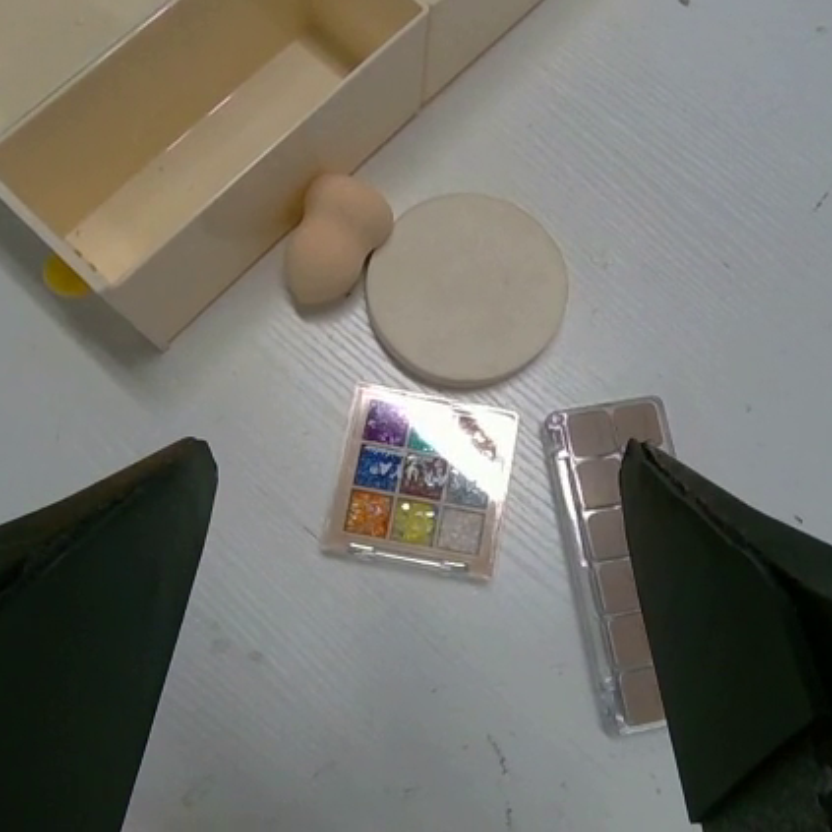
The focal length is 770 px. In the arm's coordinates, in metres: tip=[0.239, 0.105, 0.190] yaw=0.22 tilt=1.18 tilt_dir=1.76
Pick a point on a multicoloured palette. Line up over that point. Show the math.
Multicoloured palette: pixel (423, 478)
Going straight down, the gripper lands at: (400, 537)
Offset right in the image ≈ 0.010 m
Offset up in the image ≈ 0.025 m
Image right, in the arm's axes = (cos(yaw), sin(yaw)) = (cos(0.22), sin(0.22)) = (0.976, 0.218)
Image up, in the arm's axes = (-sin(yaw), cos(yaw)) = (-0.218, 0.976)
Move = offset right × image right + offset up × image up = 0.010 × (0.976, 0.218) + 0.025 × (-0.218, 0.976) = (0.004, 0.027) m
Target = tip + move = (0.239, 0.105) + (0.004, 0.027) = (0.243, 0.132) m
Length of the move = √(0.004² + 0.027²) = 0.027 m
Lined up already (within 0.02 m)? 0.027 ≥ 0.02, so no
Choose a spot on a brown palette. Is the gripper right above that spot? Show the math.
Brown palette: pixel (587, 439)
Going straight down, the gripper lands at: (400, 537)
Offset right in the image ≈ 0.078 m
Offset up in the image ≈ 0.042 m
Image right, in the arm's axes = (cos(yaw), sin(yaw)) = (cos(0.22), sin(0.22)) = (0.976, 0.218)
Image up, in the arm's axes = (-sin(yaw), cos(yaw)) = (-0.218, 0.976)
Move = offset right × image right + offset up × image up = 0.078 × (0.976, 0.218) + 0.042 × (-0.218, 0.976) = (0.067, 0.058) m
Target = tip + move = (0.239, 0.105) + (0.067, 0.058) = (0.306, 0.163) m
Length of the move = √(0.067² + 0.058²) = 0.089 m
Lined up (within 0.02 m)? 0.089 ≥ 0.02, so no
